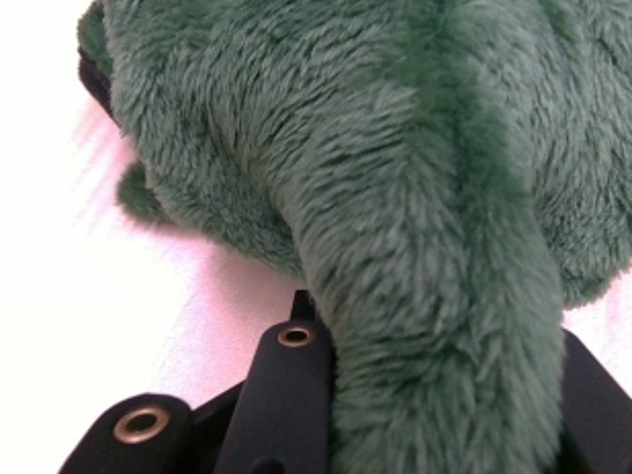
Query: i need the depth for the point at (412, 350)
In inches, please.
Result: Approximately 2.4in.
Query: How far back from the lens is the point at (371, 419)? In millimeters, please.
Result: Approximately 61mm.
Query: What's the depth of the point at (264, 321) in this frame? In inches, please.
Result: About 5.1in from the camera.
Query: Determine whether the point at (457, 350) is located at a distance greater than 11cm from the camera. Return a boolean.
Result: false
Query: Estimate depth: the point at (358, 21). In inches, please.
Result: Somewhere near 2.7in.
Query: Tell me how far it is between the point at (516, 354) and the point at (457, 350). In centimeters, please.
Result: About 0.8cm apart.
